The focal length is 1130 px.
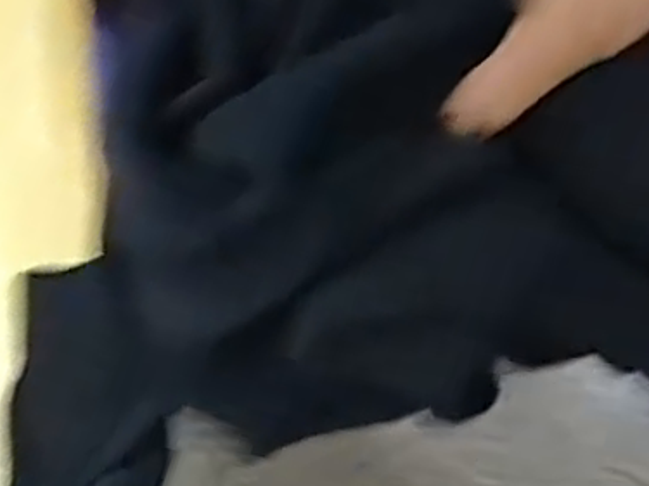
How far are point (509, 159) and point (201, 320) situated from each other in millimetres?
118

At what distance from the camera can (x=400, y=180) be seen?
1.161ft

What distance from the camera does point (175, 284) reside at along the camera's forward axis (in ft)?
1.269

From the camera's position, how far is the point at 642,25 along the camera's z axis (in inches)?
15.27

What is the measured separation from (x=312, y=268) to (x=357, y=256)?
0.016m

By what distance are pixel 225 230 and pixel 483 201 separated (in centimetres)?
8.2

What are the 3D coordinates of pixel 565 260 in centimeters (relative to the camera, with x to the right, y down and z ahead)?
(7.8, 0.6, 36.2)

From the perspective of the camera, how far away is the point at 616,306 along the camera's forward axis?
14.79 inches

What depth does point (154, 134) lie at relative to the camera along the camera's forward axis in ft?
1.220

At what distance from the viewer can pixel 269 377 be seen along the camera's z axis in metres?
0.390

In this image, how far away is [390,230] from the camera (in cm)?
35.0

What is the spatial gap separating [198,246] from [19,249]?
292 mm

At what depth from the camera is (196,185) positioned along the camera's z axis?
35.9 centimetres

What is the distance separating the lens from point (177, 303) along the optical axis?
0.391 m

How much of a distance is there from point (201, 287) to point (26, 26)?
435mm

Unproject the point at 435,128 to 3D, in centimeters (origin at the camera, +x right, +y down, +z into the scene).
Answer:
(3.7, -3.8, 37.1)

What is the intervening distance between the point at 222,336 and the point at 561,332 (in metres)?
0.114

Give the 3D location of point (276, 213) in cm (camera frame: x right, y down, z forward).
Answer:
(-1.5, -0.9, 34.9)
